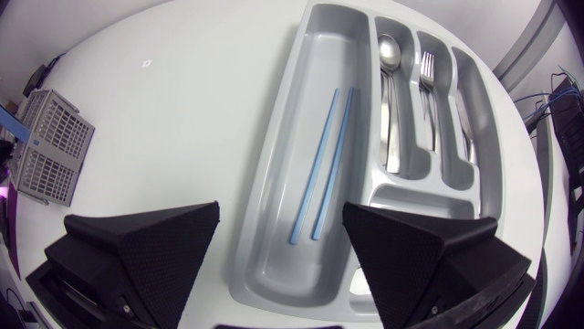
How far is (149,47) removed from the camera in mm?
296

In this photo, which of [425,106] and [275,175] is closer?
[275,175]

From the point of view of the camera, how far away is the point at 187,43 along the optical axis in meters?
0.287

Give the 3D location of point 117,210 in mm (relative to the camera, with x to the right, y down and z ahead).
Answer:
(-205, 70, 188)

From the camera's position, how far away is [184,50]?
28.0cm

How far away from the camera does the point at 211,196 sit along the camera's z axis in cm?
19.5

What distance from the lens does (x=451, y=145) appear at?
7.46 inches

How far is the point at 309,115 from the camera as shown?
8.74 inches

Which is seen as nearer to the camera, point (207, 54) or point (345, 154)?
point (345, 154)

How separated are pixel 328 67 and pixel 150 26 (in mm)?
413

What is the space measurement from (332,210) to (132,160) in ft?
0.792

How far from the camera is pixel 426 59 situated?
0.233 meters

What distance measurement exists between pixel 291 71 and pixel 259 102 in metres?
0.064

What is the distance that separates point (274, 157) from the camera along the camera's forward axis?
0.540 feet

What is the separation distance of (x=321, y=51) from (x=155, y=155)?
10.00 inches

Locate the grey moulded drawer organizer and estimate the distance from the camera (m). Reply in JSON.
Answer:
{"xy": [273, 183], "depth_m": 0.175}

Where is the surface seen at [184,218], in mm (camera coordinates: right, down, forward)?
(-37, 24, 69)

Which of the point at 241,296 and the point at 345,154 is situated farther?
the point at 345,154
